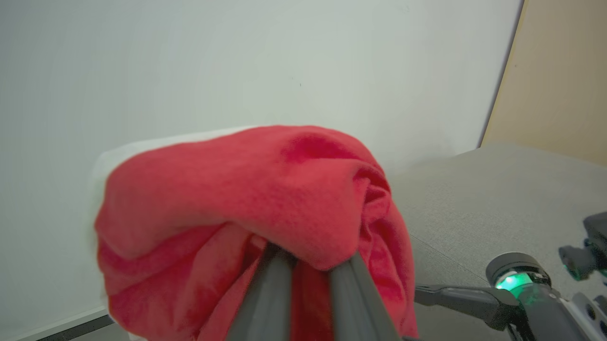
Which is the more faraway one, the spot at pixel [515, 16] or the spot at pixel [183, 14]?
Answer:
the spot at pixel [515, 16]
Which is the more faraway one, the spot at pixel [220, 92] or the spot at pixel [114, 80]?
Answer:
the spot at pixel [220, 92]
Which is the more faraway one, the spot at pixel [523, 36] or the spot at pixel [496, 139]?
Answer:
the spot at pixel [496, 139]
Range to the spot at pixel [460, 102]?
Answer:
118.7cm
